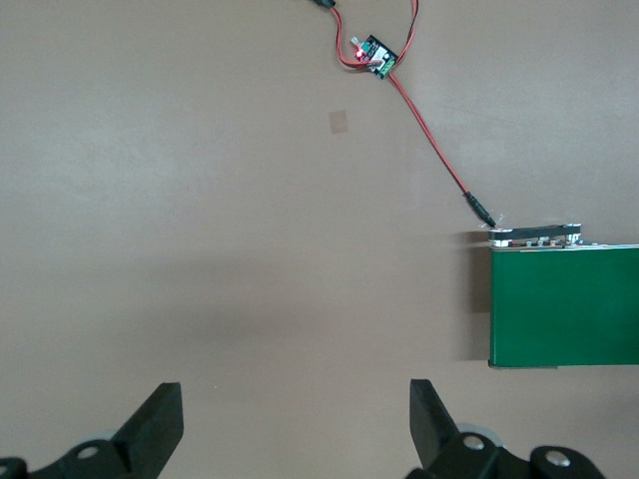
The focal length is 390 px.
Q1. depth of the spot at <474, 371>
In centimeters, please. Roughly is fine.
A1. I'd estimate 56 cm.

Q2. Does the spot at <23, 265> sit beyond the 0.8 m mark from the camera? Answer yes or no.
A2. no

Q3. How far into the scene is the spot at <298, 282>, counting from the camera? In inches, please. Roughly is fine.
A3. Maybe 22 in.

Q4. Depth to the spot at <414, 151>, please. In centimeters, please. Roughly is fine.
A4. That's 53 cm.

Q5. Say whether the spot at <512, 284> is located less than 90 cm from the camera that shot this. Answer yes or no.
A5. yes

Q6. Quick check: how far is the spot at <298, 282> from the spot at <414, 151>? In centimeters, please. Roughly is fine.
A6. They're about 25 cm apart.

